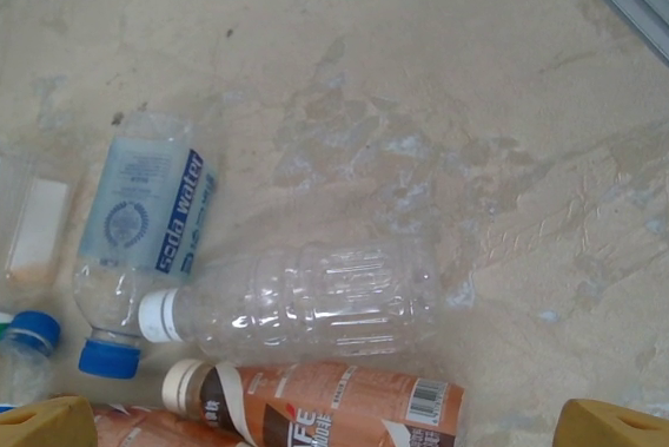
After going 8.8 cm forward, am I still short of the white cap seen at column 154, row 311?

yes

After a 8 cm push forward along its pointing axis, is the end effector still shy of the blue-capped bottle seen at column 139, row 244?

yes

Tell me the sideways distance I'd have to cover to line up with the blue-capped bottle seen at column 139, row 244.

left: 10.6 cm

Tell me which way, left or right, the TCP should go for the white cap seen at column 154, row 311.

left

Compute the lateral displacement of the white-capped bottle seen at column 315, row 300 from the center of the fingertips.

left: 0.5 cm

how far ahead along the gripper direction is the white-capped bottle seen at column 315, row 300

~12.1 cm

